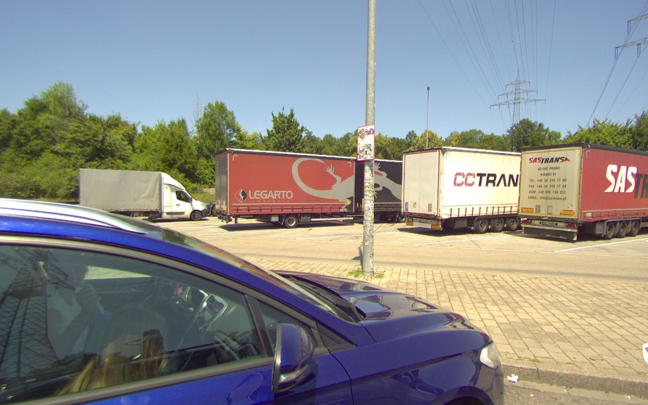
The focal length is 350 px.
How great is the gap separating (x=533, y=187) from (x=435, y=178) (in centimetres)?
453

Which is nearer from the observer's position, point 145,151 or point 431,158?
point 431,158

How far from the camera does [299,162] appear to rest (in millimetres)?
19313

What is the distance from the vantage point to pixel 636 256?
1075 centimetres

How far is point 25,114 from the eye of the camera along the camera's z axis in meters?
43.5

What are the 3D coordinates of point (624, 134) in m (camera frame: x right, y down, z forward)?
(31.15, -6.71, 36.10)

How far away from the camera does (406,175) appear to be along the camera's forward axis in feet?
57.7

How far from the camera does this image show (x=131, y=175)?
2138cm

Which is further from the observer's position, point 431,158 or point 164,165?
point 164,165

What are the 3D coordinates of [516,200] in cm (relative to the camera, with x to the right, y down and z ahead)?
(894, -11, 1613)

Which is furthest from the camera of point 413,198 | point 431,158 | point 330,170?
point 330,170

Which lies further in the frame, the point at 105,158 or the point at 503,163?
the point at 105,158

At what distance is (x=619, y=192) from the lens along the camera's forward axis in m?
16.2

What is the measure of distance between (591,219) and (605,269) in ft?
29.3

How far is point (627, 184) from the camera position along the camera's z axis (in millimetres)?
16659

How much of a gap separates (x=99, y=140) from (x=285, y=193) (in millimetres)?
28736

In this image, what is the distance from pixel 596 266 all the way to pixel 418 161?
9.26 meters

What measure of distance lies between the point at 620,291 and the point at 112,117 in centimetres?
5103

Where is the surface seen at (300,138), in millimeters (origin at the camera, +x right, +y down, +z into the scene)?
(-2994, -7820, 44380)

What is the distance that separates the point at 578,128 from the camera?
38.7m

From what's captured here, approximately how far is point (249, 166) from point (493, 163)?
12.5 meters

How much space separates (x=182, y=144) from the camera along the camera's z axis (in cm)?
3859

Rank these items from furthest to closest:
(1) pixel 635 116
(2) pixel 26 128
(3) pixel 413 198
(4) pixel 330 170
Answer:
(2) pixel 26 128, (1) pixel 635 116, (4) pixel 330 170, (3) pixel 413 198
